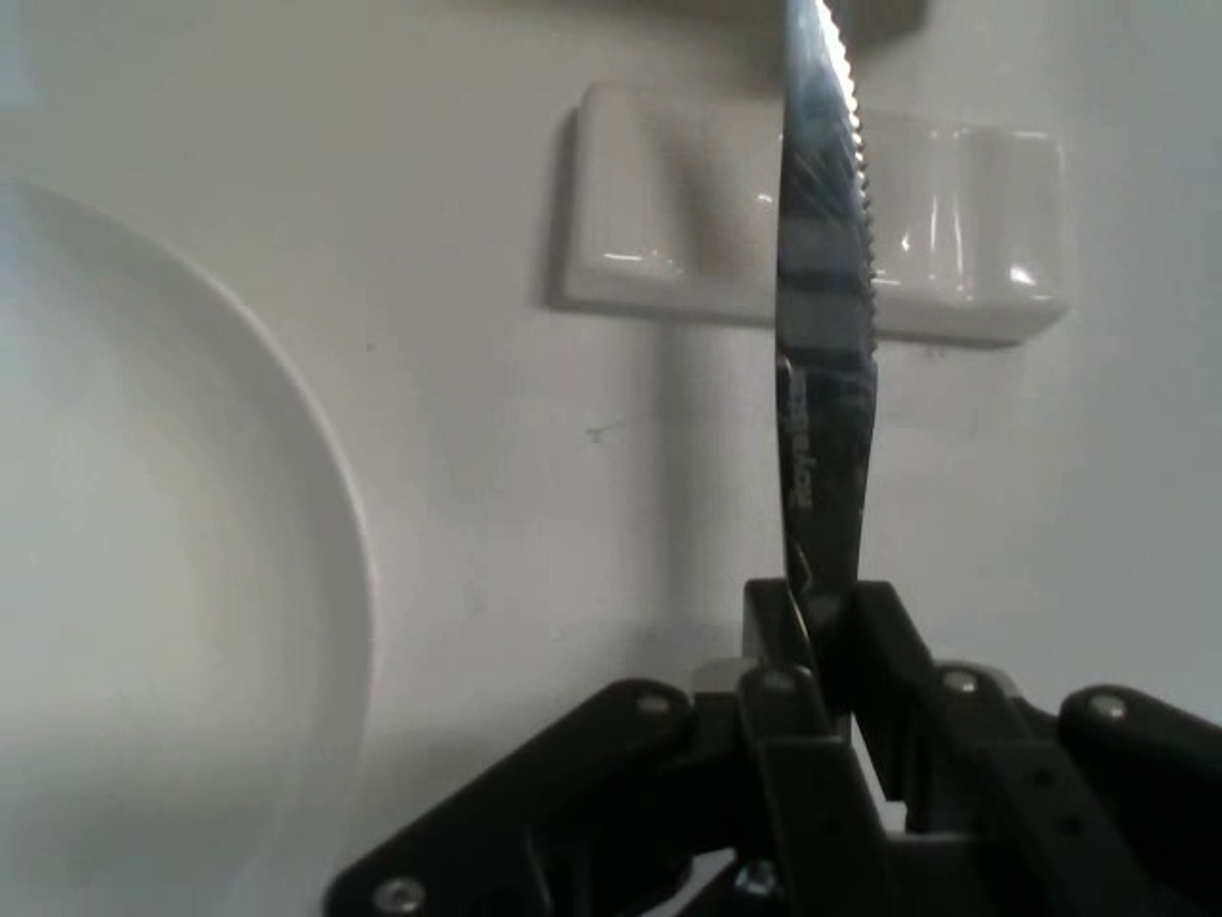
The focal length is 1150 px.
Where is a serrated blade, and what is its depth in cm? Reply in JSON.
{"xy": [825, 297], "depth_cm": 17.5}
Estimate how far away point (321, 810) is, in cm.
22.0
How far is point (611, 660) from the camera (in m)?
0.237
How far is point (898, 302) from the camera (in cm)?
23.8
